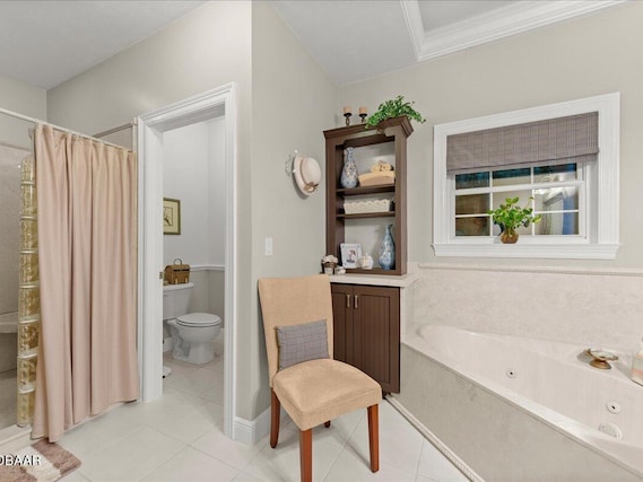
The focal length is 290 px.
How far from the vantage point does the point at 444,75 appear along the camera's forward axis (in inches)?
99.1

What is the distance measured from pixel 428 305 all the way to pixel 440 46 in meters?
2.18

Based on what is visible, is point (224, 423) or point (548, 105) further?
point (548, 105)

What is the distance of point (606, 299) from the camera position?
6.71ft

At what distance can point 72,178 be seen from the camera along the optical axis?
177 centimetres

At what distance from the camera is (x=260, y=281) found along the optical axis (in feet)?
5.78

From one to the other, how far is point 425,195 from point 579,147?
1.04 metres

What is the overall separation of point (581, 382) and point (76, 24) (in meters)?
4.08

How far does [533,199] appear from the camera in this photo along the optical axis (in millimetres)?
2331

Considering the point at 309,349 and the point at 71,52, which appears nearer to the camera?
the point at 309,349

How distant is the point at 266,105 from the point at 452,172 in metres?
1.61

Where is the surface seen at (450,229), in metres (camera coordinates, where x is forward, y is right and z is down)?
(2.54, 1.09, -0.10)

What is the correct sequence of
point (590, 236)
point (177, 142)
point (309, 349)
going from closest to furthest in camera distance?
1. point (309, 349)
2. point (590, 236)
3. point (177, 142)

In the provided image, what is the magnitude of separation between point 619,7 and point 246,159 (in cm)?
267

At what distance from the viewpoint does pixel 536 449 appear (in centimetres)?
127

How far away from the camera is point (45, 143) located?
1.66 meters

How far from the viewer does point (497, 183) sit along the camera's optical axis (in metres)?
2.44

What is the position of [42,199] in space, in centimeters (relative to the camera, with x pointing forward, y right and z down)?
(163, -162, -24)

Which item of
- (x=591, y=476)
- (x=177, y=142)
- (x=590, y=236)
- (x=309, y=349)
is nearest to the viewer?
(x=591, y=476)

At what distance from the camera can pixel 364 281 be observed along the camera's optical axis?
7.22 ft

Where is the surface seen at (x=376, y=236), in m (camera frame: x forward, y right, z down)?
(2.74, 0.51, -0.04)

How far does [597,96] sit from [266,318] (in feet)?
8.71
